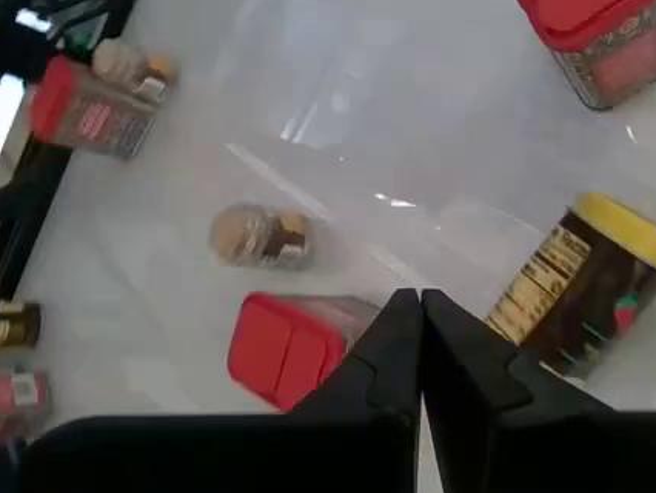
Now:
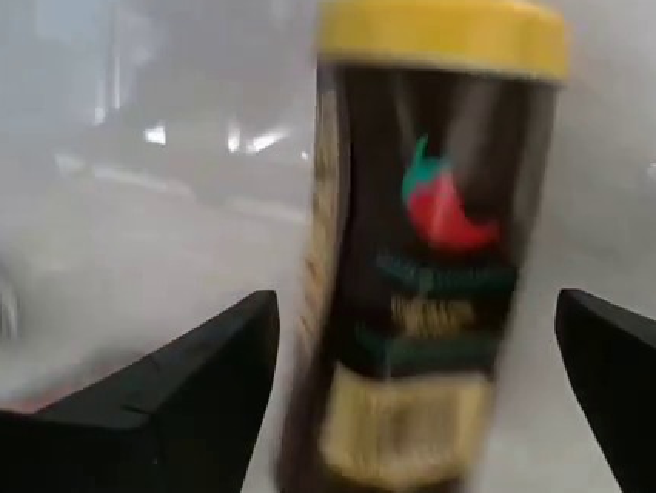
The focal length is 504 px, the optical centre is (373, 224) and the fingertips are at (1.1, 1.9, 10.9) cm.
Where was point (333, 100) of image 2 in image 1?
[573, 237]
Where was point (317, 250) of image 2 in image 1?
[528, 298]
